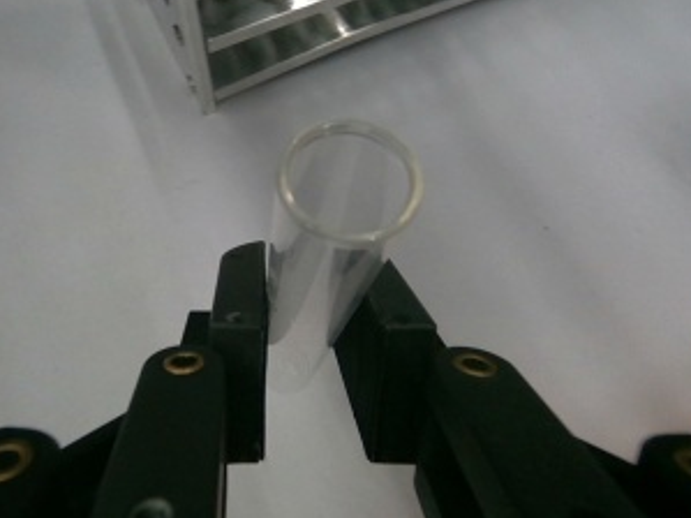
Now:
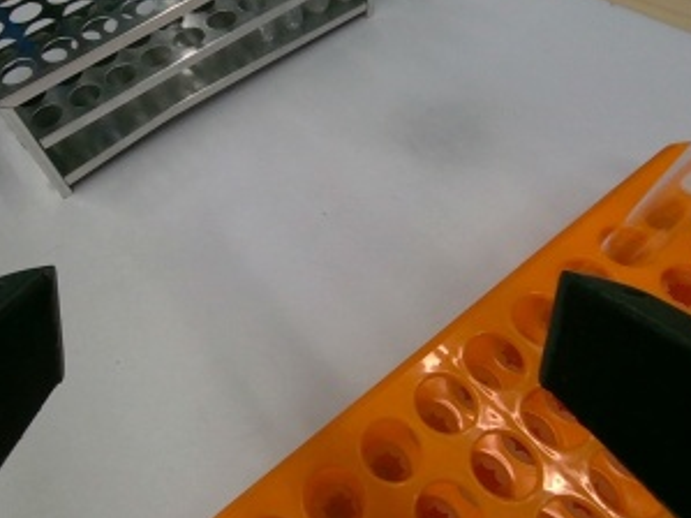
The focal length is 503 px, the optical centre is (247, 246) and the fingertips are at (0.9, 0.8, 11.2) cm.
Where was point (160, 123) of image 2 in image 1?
[351, 43]
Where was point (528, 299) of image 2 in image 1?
out of view
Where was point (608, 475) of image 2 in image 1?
out of view
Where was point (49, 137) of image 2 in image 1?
[221, 38]
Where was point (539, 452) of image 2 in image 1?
out of view
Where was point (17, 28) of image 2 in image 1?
out of view
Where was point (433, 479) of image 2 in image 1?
out of view
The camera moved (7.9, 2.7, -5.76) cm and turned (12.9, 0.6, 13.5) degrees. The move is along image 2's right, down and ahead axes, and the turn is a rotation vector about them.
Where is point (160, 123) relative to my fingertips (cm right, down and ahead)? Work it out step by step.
Match in image 1: (351, 43)
Lens distortion: small
With the camera's turn undone = (351, 43) rotated by (-12.9, -0.6, -13.5) degrees = (305, 149)
Shift in x = 305 - 160 = 145 px
Pixels from centre = 305 - 247 = 58 px
Depth = (focal length × move right - pixels from centre × move ahead) / shift = (503 × 7.9 - 58 × (-5.76)) / 145 = (3973.7 - (-334.08)) / 145 = 4307.78 / 145 = 29.7 cm
Right of the camera = (x - centre x) × depth / focal length = (160 - 247) × 29.7 / 503 = -5.1 cm
Down from the camera = (y - centre y) × depth / focal length = (123 - 246) × 29.7 / 503 = -7.3 cm
From the fingertips = (right, down, depth) - fingertips = (-5.1, -7.3, 29.7) - (0.9, 0.8, 11.2) = (-6.0, -8.1, 18.5) cm
Is that point where the fingertips would close? no
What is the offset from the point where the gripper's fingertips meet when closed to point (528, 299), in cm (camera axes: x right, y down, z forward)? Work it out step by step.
Match in image 1: out of view, so can't triangulate
Depth ≈ 17.1 cm
Right of the camera = (x - centre x) × depth / focal length = (528 - 247) × 17.1 / 503 = 9.6 cm
Down from the camera = (y - centre y) × depth / focal length = (299 - 246) × 17.1 / 503 = 1.8 cm
From the fingertips = (right, down, depth) - fingertips = (9.6, 1.8, 17.1) - (0.9, 0.8, 11.2) = (8.7, 1.0, 5.9) cm
Is that point where the fingertips would close? no
